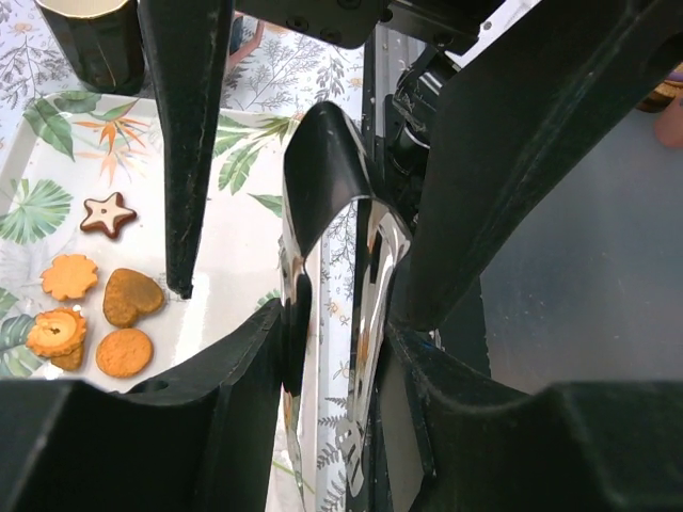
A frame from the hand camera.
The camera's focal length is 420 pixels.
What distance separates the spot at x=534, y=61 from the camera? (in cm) Approximately 8.9 cm.
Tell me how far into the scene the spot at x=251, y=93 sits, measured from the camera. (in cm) I'd estimate 50.9 cm.
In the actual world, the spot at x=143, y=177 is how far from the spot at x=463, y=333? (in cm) Estimated: 36.4 cm.
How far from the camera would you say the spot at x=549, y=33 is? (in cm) 8.7 cm.
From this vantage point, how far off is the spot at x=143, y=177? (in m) Maybe 0.427 m.
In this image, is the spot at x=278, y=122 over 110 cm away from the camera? No.
